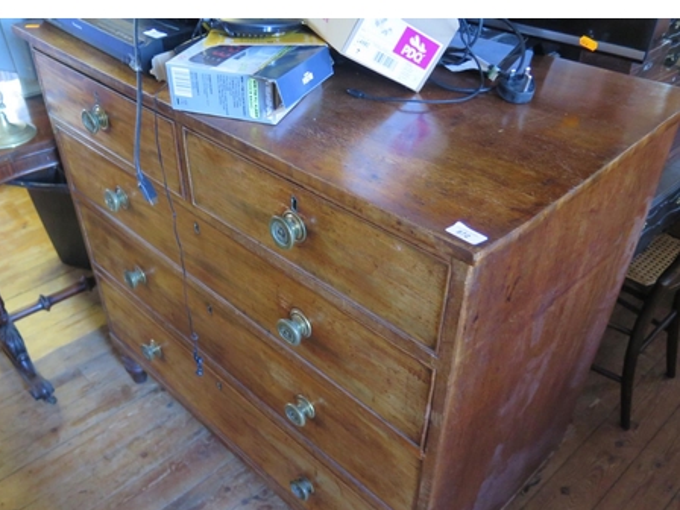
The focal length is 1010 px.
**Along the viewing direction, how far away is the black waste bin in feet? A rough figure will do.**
It's about 9 feet away.

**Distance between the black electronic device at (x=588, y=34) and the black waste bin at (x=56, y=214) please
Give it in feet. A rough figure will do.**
5 feet or so.

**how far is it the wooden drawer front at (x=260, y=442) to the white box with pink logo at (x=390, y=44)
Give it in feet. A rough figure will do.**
It comes to 3 feet.

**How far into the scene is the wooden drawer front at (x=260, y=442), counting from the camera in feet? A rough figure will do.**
7 feet, roughly.

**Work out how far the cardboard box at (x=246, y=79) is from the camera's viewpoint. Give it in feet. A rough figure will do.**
5 feet or so.

